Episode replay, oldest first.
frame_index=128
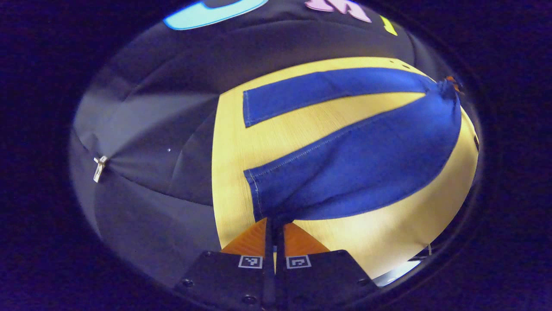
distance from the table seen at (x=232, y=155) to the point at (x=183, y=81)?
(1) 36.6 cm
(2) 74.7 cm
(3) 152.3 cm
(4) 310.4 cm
1
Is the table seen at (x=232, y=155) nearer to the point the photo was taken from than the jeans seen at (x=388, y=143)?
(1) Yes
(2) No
2
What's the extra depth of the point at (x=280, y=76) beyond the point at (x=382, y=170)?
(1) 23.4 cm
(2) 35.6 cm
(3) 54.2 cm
1
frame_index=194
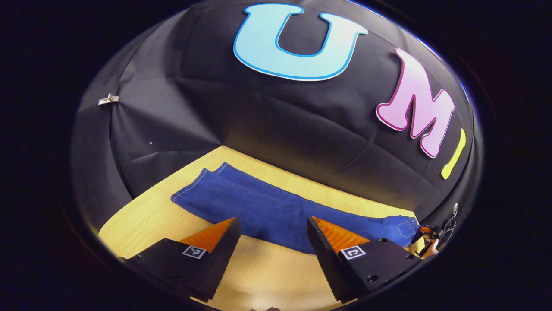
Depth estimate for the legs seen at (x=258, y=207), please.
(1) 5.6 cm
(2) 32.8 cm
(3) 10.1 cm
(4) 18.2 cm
2
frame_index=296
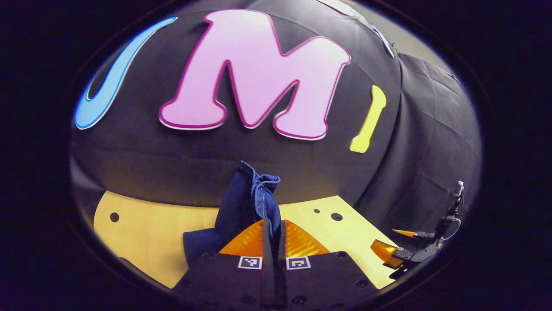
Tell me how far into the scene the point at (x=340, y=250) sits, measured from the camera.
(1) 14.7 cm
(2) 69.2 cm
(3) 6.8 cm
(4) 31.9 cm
4
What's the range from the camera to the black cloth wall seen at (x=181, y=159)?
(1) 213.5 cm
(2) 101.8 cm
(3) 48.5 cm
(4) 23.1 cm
4
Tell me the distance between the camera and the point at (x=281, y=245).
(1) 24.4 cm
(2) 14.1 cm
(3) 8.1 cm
3
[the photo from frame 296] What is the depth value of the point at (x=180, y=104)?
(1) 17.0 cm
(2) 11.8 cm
1
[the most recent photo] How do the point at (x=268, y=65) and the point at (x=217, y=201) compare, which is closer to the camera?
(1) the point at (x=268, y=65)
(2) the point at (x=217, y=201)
1
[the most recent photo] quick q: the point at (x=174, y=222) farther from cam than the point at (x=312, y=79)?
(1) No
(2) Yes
2
